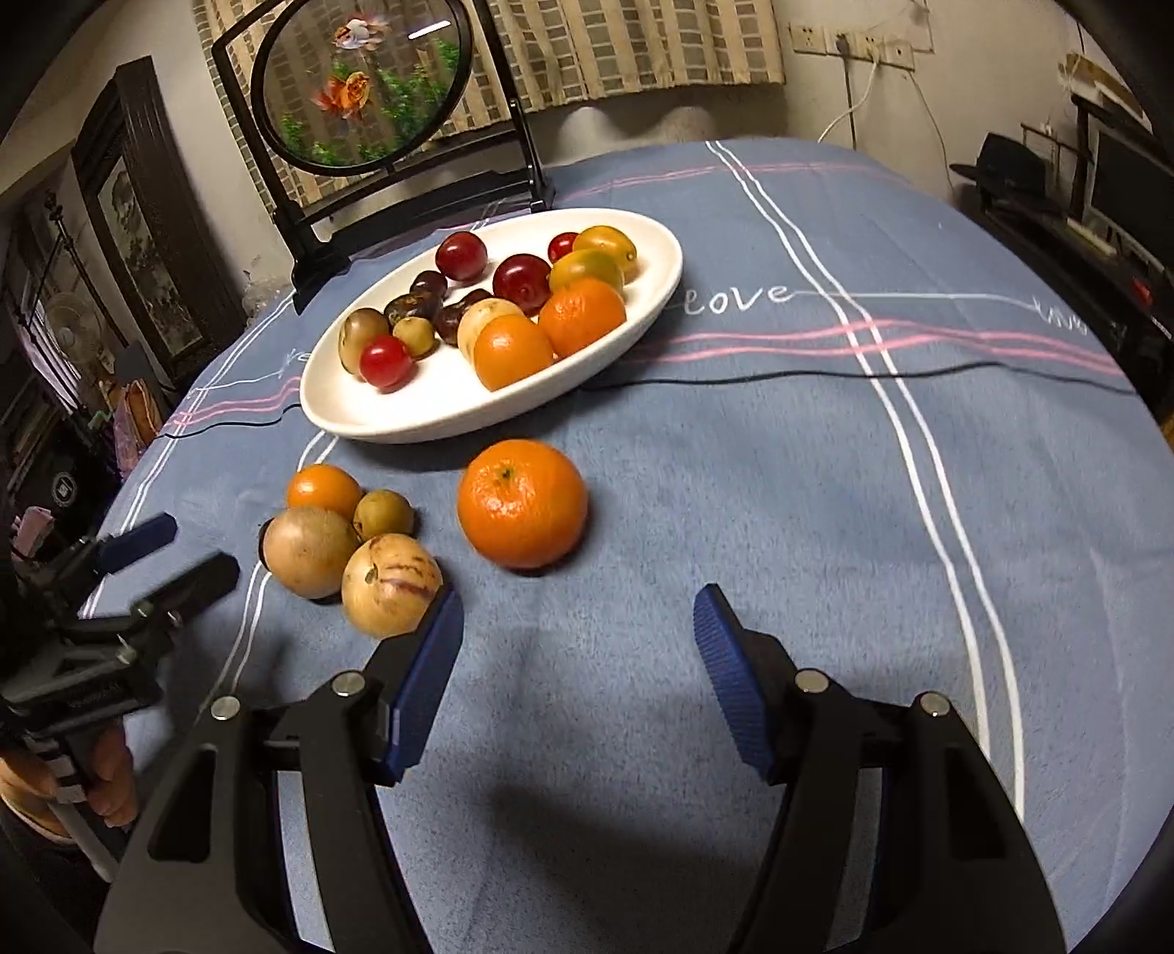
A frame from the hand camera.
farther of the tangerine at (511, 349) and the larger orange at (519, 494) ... The tangerine.
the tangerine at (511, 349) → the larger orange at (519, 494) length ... 3 inches.
